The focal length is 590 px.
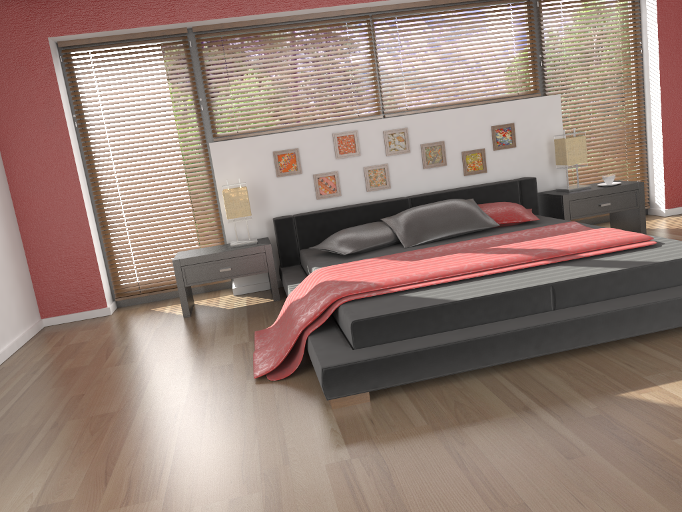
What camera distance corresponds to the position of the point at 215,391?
277 cm

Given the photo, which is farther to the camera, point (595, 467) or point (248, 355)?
point (248, 355)

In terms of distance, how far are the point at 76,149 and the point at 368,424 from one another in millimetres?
3464

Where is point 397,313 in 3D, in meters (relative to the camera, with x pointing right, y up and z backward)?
(0.24, -0.25, -2.53)

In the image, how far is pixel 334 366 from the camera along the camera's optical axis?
236 centimetres

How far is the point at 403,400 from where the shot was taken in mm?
2390

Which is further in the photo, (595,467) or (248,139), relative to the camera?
(248,139)

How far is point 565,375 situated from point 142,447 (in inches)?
67.4

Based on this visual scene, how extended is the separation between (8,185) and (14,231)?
35cm

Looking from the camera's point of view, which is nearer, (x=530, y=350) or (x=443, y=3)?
(x=530, y=350)

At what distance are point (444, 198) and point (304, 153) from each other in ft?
3.82

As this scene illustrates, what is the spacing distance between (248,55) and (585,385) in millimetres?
3665

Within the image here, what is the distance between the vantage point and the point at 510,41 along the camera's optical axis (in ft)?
16.8

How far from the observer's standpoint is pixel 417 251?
3.59 m

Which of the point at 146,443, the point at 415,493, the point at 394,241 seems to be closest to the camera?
the point at 415,493

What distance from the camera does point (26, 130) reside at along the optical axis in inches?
171

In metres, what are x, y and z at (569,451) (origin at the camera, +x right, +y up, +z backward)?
(0.72, -0.61, -1.86)

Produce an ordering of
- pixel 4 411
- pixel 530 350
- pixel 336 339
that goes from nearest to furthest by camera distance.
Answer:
pixel 530 350 < pixel 336 339 < pixel 4 411

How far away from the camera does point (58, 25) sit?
4.28 m

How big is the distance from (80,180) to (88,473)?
114 inches

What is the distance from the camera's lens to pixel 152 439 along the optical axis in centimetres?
237

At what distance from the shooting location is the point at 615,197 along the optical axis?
4663 millimetres

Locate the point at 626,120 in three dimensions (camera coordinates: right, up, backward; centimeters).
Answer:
(258, 122, -534)
